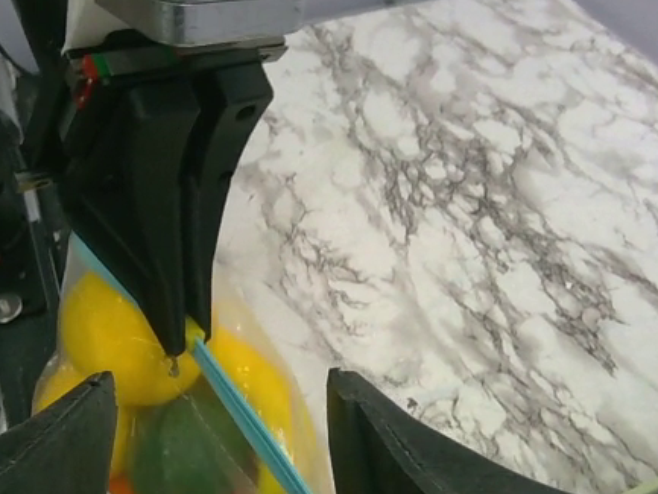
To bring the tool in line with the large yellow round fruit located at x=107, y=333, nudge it left.
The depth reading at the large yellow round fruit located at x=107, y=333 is 277 mm.
